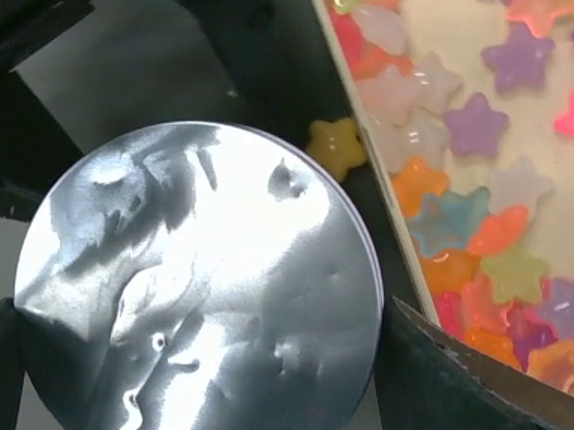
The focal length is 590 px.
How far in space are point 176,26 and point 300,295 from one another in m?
0.139

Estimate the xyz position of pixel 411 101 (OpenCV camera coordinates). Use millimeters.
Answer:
(42, -39, 208)

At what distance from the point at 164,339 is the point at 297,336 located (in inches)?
1.17

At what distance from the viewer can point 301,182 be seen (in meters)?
0.129

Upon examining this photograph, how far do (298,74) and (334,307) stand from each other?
11.7 cm

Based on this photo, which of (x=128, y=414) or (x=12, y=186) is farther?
(x=12, y=186)

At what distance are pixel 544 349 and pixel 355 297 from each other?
112mm

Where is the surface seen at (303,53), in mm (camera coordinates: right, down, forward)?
(6, -59, 219)

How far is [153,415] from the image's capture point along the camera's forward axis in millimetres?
127

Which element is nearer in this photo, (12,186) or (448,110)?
(12,186)

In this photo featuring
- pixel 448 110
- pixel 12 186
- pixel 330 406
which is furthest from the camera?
pixel 448 110

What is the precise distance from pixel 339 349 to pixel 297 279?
18 millimetres

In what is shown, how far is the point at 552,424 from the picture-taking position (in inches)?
3.05

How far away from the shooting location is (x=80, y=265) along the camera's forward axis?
0.130 metres

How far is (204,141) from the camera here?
0.130 m

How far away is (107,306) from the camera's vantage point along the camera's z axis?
0.129 meters

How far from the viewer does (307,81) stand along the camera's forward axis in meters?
0.219

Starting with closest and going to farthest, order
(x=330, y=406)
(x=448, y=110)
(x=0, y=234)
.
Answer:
(x=330, y=406)
(x=448, y=110)
(x=0, y=234)

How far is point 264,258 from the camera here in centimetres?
12.8

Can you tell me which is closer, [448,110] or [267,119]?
[267,119]

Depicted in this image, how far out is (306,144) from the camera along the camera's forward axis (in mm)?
217

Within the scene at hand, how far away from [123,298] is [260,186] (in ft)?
0.131

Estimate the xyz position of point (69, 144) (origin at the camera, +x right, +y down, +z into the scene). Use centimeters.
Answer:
(-7.7, -2.5, 20.1)
